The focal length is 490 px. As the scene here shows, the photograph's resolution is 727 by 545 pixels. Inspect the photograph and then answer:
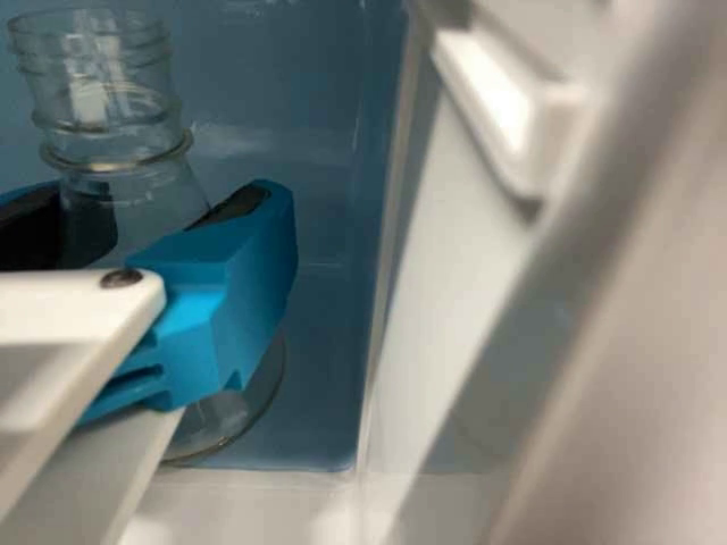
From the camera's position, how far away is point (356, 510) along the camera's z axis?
16.1 centimetres

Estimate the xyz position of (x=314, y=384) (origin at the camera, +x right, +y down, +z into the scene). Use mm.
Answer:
(-18, 45, 202)

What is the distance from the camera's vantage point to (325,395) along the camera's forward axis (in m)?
0.20

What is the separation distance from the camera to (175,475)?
175 millimetres

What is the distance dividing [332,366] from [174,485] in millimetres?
72

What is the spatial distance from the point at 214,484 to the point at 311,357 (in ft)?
0.20

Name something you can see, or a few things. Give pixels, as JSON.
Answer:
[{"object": "flask", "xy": [115, 126]}]

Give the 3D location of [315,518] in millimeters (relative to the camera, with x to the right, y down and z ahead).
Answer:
(-15, 83, 169)

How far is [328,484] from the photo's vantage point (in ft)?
0.58

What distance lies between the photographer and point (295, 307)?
23.0 centimetres

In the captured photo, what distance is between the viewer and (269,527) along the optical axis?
16.5cm

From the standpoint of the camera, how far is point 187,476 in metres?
0.17

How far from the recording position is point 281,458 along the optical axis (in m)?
0.18
